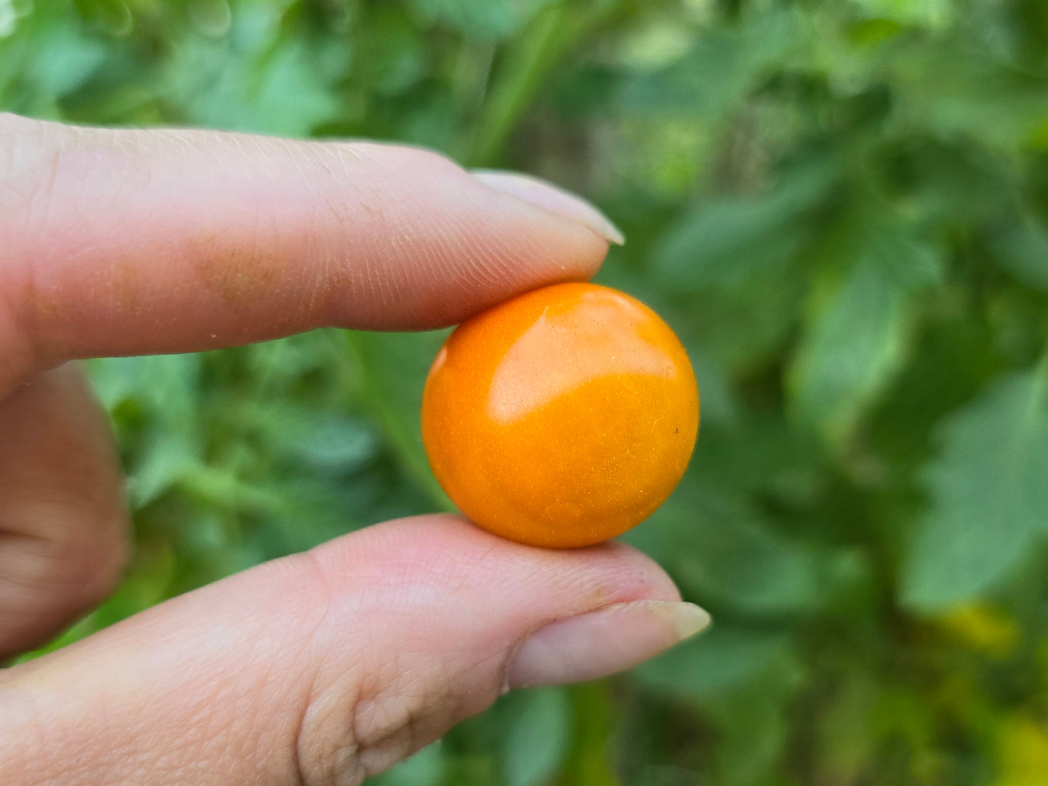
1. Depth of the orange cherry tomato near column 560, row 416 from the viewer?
approx. 0.082 m
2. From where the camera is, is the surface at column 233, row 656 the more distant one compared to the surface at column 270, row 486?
nope
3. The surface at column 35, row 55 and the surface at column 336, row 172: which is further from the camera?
the surface at column 35, row 55
